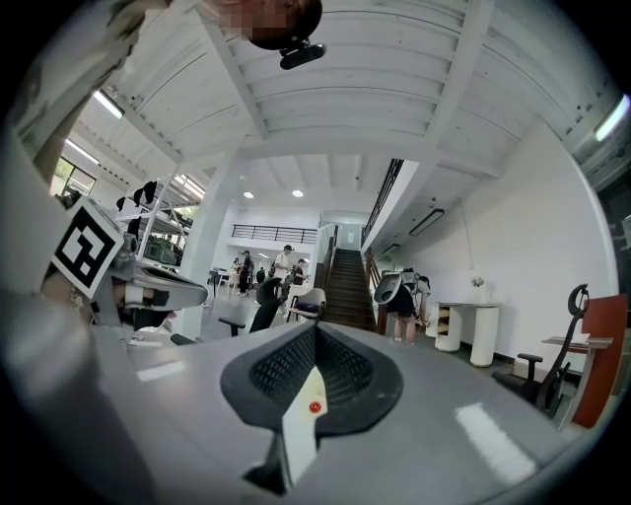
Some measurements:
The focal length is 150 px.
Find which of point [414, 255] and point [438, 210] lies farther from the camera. Point [414, 255].
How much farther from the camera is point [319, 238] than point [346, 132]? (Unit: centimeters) 183 cm.
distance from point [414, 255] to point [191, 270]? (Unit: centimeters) 451 cm.
